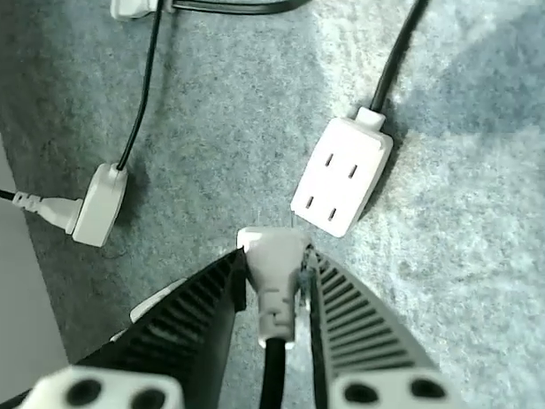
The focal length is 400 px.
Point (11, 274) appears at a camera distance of 325 millimetres.
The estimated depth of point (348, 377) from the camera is 75 millimetres.
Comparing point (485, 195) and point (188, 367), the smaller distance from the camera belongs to point (188, 367).
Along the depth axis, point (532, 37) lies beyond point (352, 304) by 50 millimetres.
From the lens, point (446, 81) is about 163 millimetres away.
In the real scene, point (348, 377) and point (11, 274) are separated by 338 millimetres, point to point.
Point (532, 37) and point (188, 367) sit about 161 millimetres from each other.
